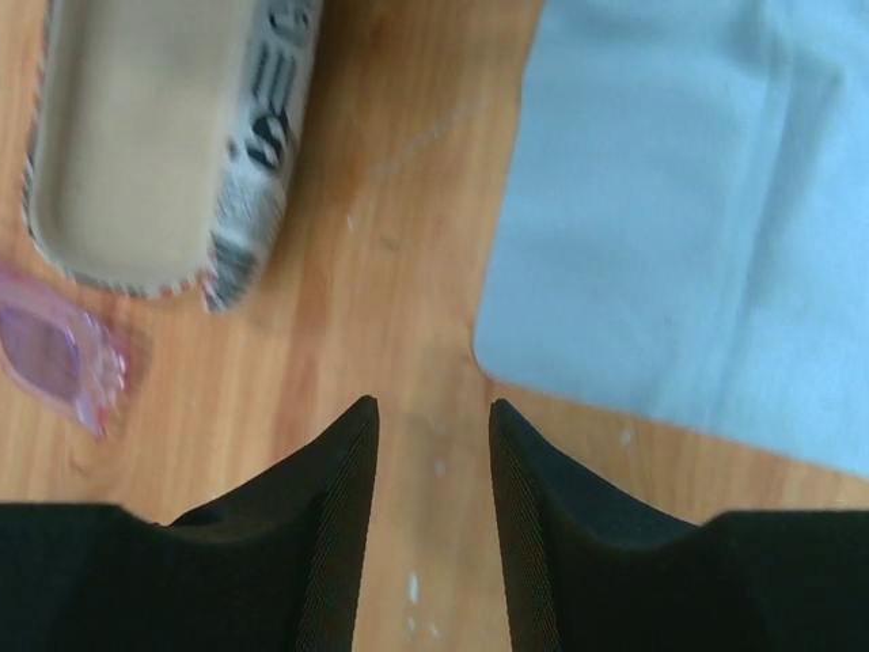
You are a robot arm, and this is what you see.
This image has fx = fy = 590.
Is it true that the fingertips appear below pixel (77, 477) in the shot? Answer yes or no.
No.
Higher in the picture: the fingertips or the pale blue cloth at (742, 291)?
The pale blue cloth at (742, 291).
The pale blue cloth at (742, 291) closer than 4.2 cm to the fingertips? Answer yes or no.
No.
